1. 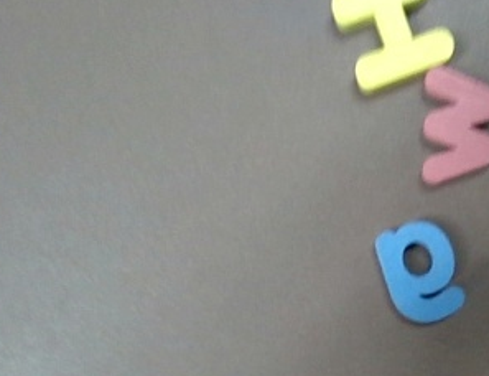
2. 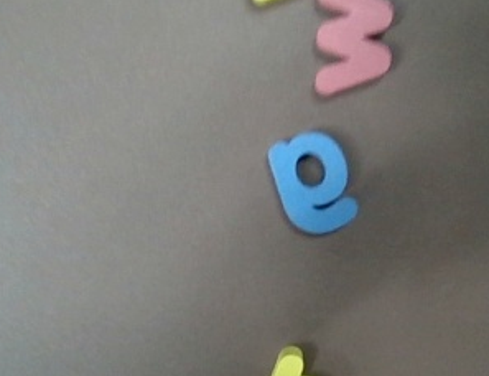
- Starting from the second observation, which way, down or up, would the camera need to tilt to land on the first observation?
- Up.
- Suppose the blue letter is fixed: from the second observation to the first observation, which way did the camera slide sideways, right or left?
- Left.
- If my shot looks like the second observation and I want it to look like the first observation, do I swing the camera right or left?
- Left.
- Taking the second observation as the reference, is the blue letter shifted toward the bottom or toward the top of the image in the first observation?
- Toward the bottom.
